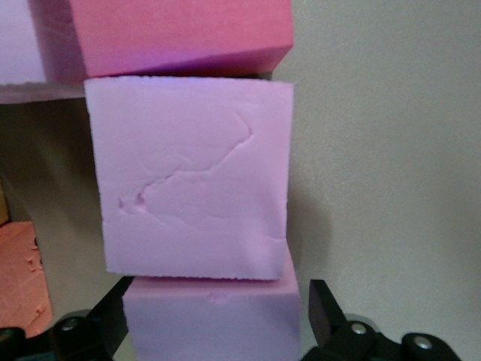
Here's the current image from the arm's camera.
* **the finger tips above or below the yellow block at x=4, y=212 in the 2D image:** Below.
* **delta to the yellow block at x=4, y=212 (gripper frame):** 114 mm left; 48 mm up; 10 mm back.
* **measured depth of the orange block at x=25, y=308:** 147 mm.
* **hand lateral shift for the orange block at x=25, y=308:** 100 mm left.
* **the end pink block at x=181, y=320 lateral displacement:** 10 mm left.
